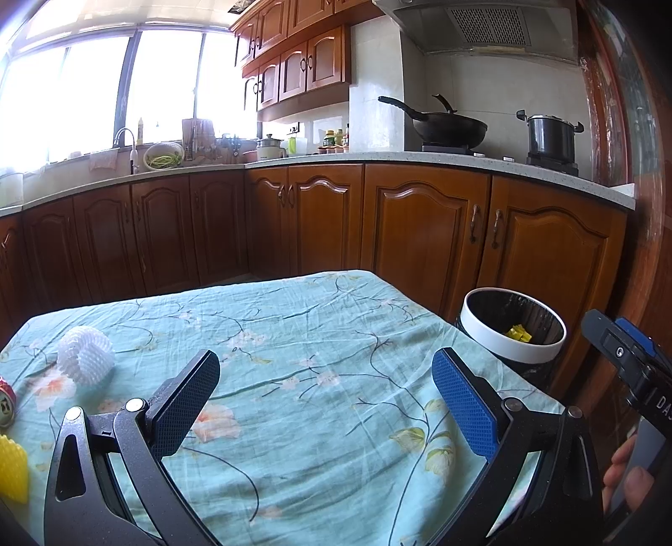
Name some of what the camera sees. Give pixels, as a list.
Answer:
- white foam net (86,360)

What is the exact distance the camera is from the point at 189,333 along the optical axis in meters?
0.33

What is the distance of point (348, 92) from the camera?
4.088ft

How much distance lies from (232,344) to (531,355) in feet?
1.31

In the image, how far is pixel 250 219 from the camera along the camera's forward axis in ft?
5.00

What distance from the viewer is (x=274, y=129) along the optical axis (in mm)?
1999

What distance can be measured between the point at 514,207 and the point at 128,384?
868mm

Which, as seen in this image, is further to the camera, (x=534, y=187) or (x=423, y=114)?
(x=423, y=114)

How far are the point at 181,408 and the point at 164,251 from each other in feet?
4.79

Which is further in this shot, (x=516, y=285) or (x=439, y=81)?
(x=439, y=81)

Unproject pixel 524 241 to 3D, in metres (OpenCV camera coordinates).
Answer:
(0.547, -0.094, 0.546)

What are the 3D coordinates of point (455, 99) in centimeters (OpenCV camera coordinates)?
(66.8, -89.5, 96.0)

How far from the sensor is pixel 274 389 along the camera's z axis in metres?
0.25

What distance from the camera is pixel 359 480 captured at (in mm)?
152

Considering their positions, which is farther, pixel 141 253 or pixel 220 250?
pixel 220 250

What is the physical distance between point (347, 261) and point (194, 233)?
3.009ft

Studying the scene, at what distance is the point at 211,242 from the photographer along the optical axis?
1.45 metres

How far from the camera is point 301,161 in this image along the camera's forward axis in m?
1.07
